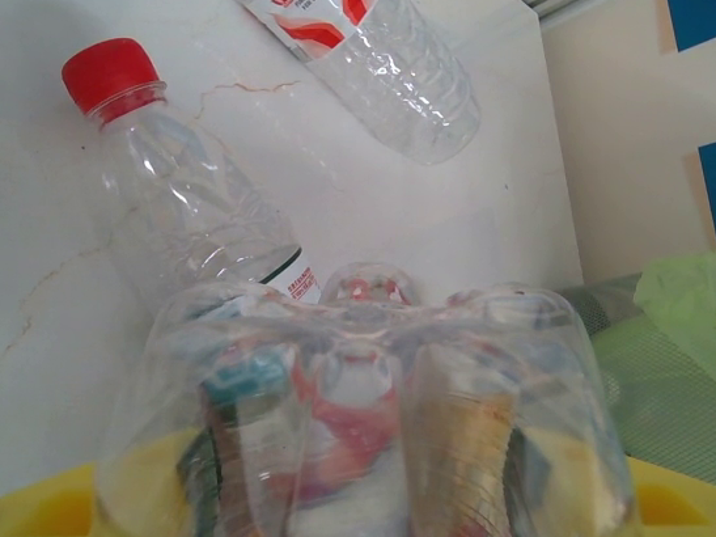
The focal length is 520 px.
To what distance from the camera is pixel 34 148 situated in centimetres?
19.7

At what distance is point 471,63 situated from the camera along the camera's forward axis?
0.479 metres

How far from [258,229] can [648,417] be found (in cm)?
33.0

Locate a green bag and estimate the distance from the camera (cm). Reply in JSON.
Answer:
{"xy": [707, 308], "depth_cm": 35.5}

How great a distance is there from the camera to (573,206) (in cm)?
64.5

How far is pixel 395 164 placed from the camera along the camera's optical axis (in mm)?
366

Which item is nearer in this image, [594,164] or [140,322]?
[140,322]

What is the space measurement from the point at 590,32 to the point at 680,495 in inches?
27.47

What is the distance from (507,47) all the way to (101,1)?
0.434 meters

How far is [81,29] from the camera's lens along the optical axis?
0.716 feet

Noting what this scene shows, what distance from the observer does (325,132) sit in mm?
317

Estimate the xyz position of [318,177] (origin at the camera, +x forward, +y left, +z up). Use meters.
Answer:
(0.307, 0.023, 0.054)

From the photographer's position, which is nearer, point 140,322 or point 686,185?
point 140,322

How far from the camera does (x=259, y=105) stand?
0.283 metres

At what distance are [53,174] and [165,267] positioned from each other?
58 mm

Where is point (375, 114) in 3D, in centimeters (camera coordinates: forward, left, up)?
(33.1, -1.1, 9.9)

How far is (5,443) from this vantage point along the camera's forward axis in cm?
17.5

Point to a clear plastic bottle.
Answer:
[367, 400]

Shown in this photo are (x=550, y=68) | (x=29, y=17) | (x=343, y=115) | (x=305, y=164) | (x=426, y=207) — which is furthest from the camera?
(x=550, y=68)
